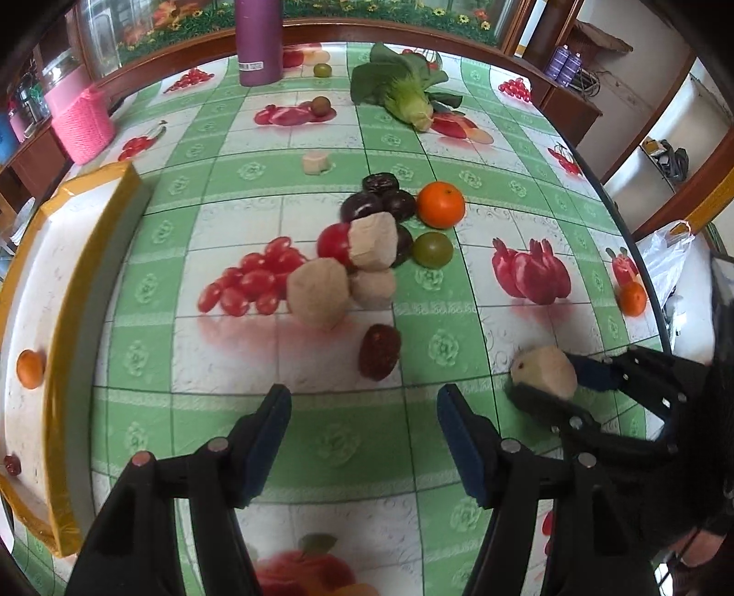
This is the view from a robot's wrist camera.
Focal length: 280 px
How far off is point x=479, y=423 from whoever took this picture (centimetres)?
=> 8.5 centimetres.
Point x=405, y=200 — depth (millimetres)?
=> 175 millimetres.
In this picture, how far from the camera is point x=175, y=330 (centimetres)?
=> 14.4 centimetres.
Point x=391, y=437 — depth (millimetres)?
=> 140 millimetres.
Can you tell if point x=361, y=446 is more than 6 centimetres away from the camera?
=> Yes.
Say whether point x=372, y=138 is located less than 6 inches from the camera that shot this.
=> No.
